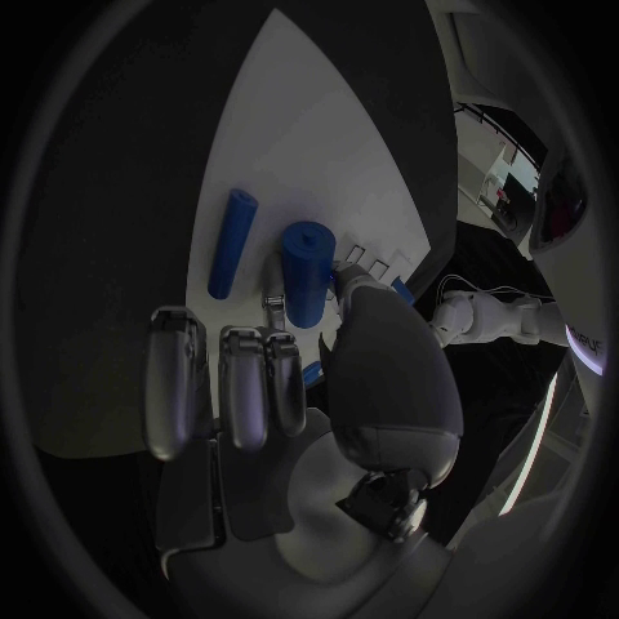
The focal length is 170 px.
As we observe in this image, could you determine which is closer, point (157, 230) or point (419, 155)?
point (157, 230)

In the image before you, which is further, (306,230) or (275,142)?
(306,230)

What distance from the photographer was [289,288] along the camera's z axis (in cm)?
11.5

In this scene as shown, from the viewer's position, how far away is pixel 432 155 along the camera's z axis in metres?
0.128

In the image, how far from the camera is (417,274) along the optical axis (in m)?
0.355

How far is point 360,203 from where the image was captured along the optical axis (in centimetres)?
12.5

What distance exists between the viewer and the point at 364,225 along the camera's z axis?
0.145 meters

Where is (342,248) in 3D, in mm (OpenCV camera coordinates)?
(33, -43, 149)

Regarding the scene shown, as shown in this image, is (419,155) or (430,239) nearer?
(419,155)

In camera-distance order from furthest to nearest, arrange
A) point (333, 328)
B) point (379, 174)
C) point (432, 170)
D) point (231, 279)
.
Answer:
point (333, 328)
point (432, 170)
point (379, 174)
point (231, 279)

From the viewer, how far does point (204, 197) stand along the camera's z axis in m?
0.069

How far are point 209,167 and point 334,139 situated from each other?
6.9cm

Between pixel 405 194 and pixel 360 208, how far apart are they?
0.221 ft

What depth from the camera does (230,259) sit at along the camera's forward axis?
0.082 metres

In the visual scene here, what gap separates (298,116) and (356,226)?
9.2cm

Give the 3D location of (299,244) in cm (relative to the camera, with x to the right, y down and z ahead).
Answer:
(-0.3, -3.0, 9.8)

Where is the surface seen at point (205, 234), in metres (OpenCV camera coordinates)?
(-0.054, -0.032, 0.081)

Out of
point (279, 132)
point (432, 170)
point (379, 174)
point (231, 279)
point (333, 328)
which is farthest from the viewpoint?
point (333, 328)

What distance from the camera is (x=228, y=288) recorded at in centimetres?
9.3

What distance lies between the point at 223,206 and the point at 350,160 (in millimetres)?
81

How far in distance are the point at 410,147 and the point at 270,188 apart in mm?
129

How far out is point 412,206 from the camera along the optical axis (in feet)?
0.552
